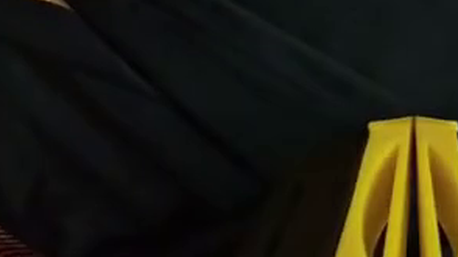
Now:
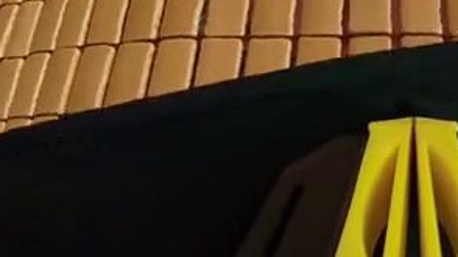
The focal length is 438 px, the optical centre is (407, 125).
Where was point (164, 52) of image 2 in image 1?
out of view
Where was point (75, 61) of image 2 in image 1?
out of view
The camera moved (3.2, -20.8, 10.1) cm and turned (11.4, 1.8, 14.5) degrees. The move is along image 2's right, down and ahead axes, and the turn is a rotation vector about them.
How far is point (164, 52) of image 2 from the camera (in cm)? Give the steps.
Same point in image 1: out of view, so can't triangulate
Depth by eye: about 19.3 cm
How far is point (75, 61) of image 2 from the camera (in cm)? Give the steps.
Same point in image 1: out of view, so can't triangulate
Depth by eye: about 19.1 cm
